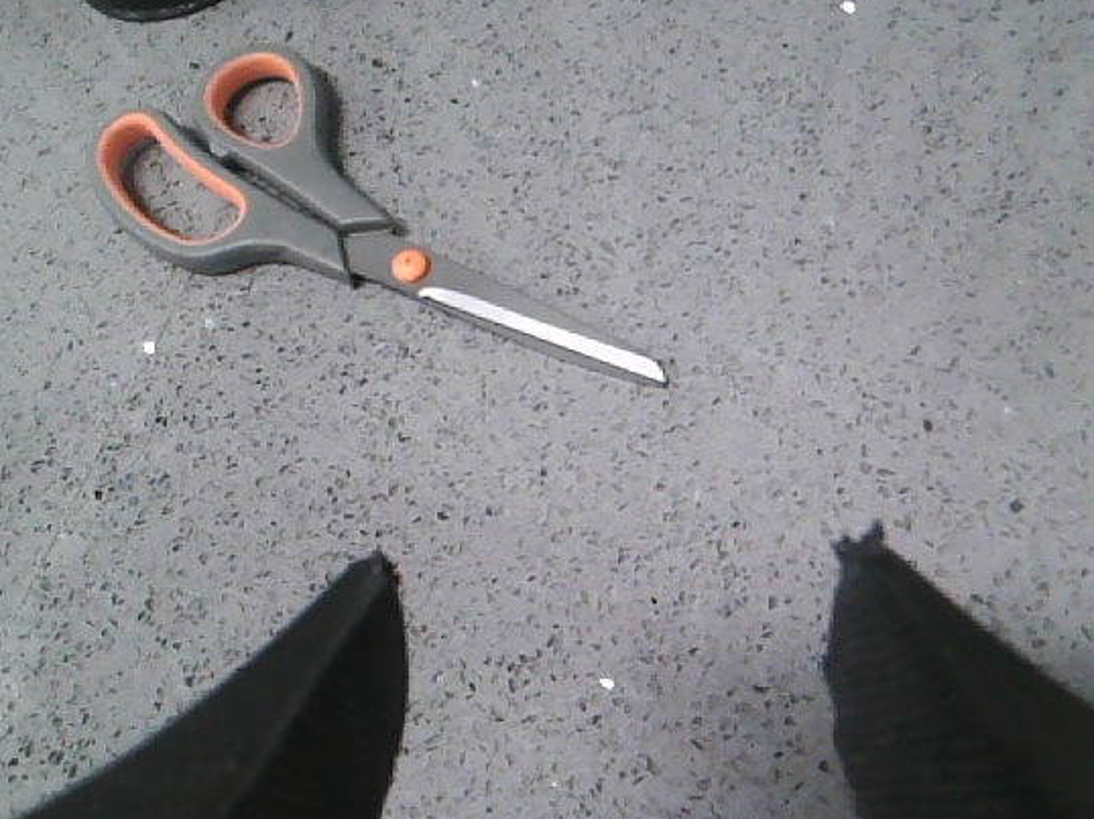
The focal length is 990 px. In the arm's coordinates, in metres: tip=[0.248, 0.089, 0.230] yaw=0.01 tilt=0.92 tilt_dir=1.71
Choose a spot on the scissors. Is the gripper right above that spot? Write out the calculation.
Scissors: at (318, 222)
Spot straight below the gripper: (724, 779)
Gap right in the image ~ -0.104 m
Gap up in the image ~ 0.155 m
Image right, in the arm's axes = (cos(yaw), sin(yaw)) = (cos(0.01), sin(0.01)) = (1.000, 0.010)
Image up, in the arm's axes = (-sin(yaw), cos(yaw)) = (-0.010, 1.000)
Move = gap right * image right + gap up * image up = -0.104 * (1.000, 0.010) + 0.155 * (-0.010, 1.000) = (-0.106, 0.154) m
New position = tip + move = (0.248, 0.089) + (-0.106, 0.154) = (0.142, 0.243) m
Length of the move = sqrt((-0.106)**2 + 0.154**2) = 0.187 m
Lined up (within 0.02 m)? 0.187 >= 0.02, so no
